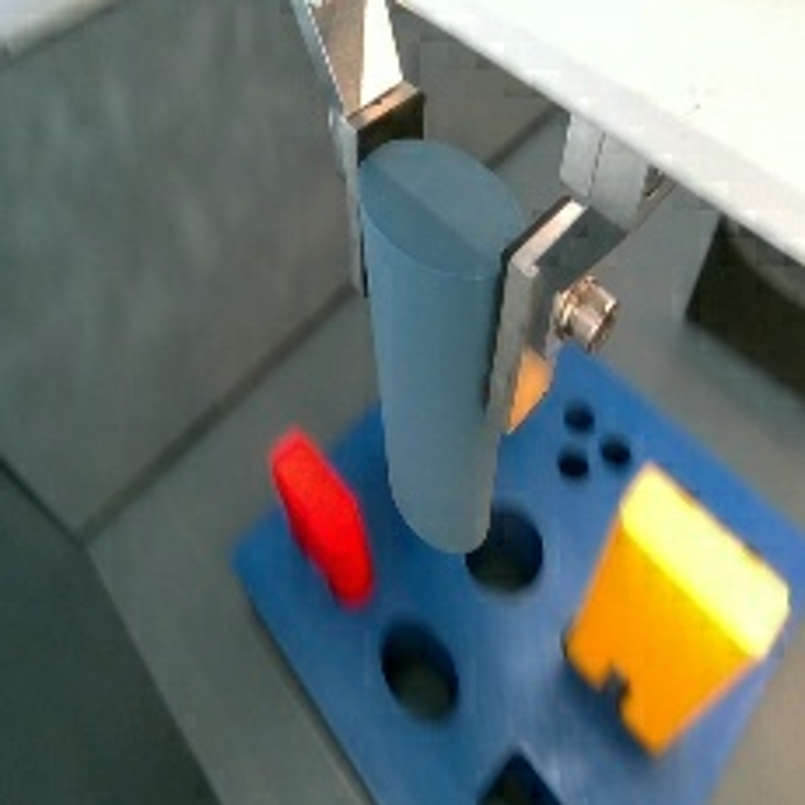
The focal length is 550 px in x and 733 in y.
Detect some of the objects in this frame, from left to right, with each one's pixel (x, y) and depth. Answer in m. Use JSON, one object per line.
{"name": "red block", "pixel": [327, 523], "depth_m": 0.249}
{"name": "yellow block", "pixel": [677, 607], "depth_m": 0.185}

